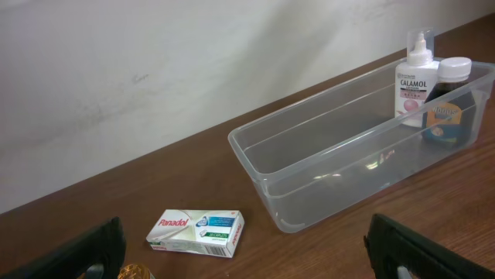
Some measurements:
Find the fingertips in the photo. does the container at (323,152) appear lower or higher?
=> Higher.
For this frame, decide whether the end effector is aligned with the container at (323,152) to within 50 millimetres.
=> No.
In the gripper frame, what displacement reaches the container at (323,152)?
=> Right 77 millimetres, then down 53 millimetres, then forward 155 millimetres.
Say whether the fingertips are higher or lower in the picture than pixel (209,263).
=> Higher.
